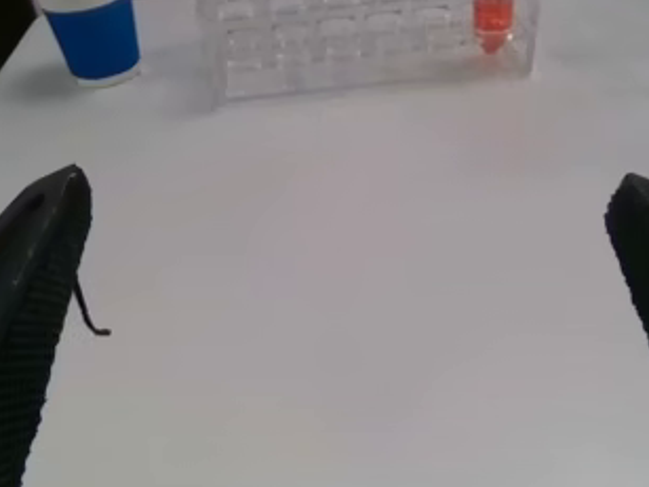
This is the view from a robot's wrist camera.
Measured in 3D, the distance from pixel column 519, row 475 to pixel column 426, row 55 is 0.318m.
The actual distance between pixel column 620, row 89 and pixel column 586, row 256 is close to 0.177m.
Of the two, pixel column 620, row 89 and pixel column 85, row 477, the one nearest the camera is pixel column 85, row 477.
The photo places pixel column 519, row 475 at a depth of 0.275m.
